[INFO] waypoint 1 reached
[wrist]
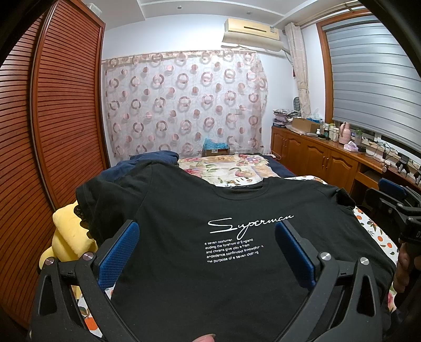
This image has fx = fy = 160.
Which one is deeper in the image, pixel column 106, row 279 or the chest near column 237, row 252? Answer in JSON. {"result": "chest near column 237, row 252"}
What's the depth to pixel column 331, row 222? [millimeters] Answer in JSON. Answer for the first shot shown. {"result_mm": 276}
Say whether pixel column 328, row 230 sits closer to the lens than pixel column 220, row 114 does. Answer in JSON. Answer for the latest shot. {"result": true}
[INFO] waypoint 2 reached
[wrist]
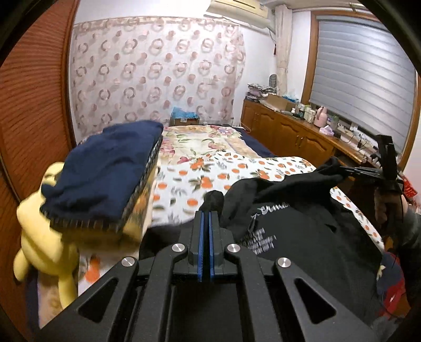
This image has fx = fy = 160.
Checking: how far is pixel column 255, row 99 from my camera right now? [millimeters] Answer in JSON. {"result_mm": 2070}
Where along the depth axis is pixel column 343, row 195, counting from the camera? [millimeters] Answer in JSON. {"result_mm": 400}
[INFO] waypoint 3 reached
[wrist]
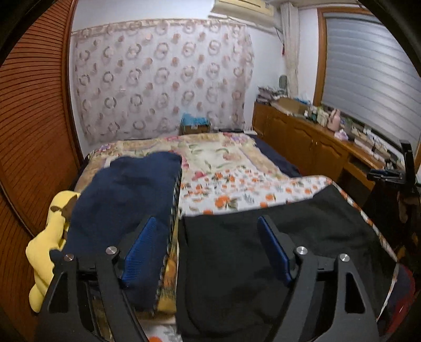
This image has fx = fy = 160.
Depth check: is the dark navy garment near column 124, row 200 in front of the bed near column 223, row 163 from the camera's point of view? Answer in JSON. {"result": true}
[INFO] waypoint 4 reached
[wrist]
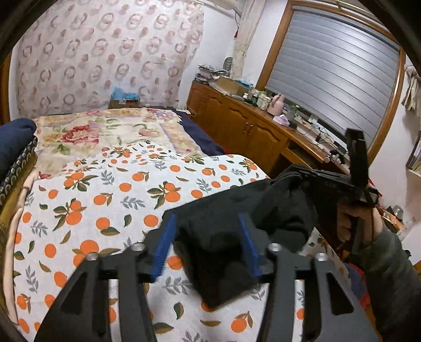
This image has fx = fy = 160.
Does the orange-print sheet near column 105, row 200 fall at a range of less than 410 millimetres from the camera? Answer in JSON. {"result": true}
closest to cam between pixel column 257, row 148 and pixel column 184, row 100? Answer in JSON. {"result": "pixel column 257, row 148"}
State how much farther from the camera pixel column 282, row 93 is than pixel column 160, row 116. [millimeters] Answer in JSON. {"result_mm": 368}
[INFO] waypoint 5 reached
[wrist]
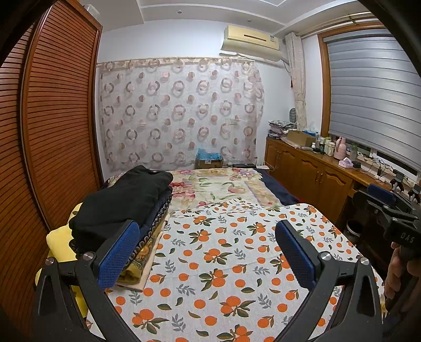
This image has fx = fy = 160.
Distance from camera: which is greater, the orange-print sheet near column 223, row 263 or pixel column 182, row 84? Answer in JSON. {"result": "pixel column 182, row 84"}
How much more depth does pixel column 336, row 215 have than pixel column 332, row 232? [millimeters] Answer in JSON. {"result_mm": 766}
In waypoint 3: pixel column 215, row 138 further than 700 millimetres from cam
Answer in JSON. {"result": true}
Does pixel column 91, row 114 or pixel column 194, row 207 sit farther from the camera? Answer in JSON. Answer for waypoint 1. {"result": "pixel column 91, row 114"}
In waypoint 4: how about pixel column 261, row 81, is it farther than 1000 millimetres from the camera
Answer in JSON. {"result": true}
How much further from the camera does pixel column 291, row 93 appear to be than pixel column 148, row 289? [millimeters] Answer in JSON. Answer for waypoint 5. {"result_mm": 1890}
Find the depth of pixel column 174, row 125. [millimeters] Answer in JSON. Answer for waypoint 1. {"result_mm": 2139}
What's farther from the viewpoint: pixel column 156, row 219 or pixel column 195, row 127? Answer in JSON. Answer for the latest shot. {"result": "pixel column 195, row 127"}
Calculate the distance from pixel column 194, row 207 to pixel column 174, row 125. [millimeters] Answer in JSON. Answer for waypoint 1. {"result_mm": 2000}
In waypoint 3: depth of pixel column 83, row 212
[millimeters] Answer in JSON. {"result_mm": 185}
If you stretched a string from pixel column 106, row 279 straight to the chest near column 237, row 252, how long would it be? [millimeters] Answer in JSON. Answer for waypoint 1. {"result_mm": 223}
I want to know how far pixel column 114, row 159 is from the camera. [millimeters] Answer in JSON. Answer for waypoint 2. {"result_mm": 248}
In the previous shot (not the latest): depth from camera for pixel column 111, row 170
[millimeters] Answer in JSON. {"result_mm": 265}
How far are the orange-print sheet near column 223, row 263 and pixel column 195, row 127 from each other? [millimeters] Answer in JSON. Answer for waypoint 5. {"result_mm": 2009}
